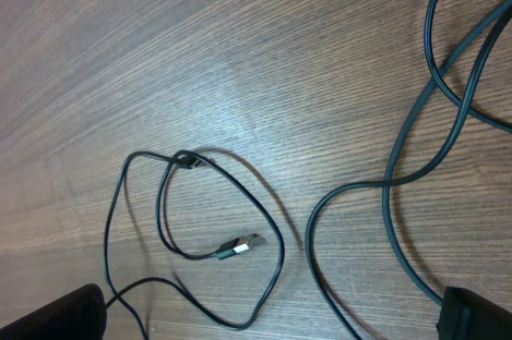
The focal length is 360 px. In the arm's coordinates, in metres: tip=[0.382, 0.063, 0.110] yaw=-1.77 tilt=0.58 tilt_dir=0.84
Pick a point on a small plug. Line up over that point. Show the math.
Small plug: pixel (239, 245)
Going straight down, the gripper lands at: (382, 210)
Gap right in the picture: about -0.098 m
Gap up in the picture: about -0.038 m
Picture right, in the arm's axes = (cos(yaw), sin(yaw)) = (cos(-1.77), sin(-1.77)) = (-0.198, -0.980)
Picture up, in the arm's axes = (-sin(yaw), cos(yaw)) = (0.980, -0.198)
Move = gap right * picture right + gap up * picture up = -0.098 * (-0.198, -0.980) + (-0.038) * (0.980, -0.198) = (-0.018, 0.104) m
Target = tip + move = (0.382, 0.063) + (-0.018, 0.104) = (0.364, 0.167) m
Length of the move = sqrt((-0.018)^2 + 0.104^2) = 0.106 m
Lined up before the move (within 0.02 m)? 0.106 >= 0.02, so no
